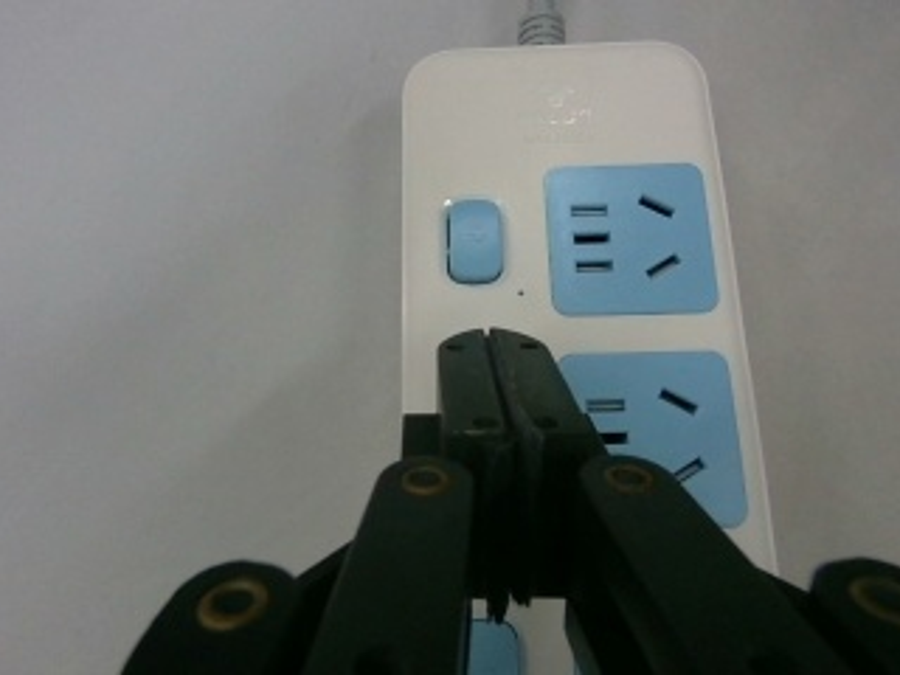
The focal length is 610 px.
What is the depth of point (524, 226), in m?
0.13
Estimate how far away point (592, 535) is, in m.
0.07
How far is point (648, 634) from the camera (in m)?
0.05
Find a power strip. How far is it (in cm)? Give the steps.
Position in the image: (569, 246)
Edges: (403, 337), (735, 294)
Size in pixels = √((735 - 403)² + (337 - 294)²) = 335 px
True size ≈ 6.8 cm
Distance from the camera = focal length × true size / size in pixels = 610 × 6.8 / 335 = 12.4 cm
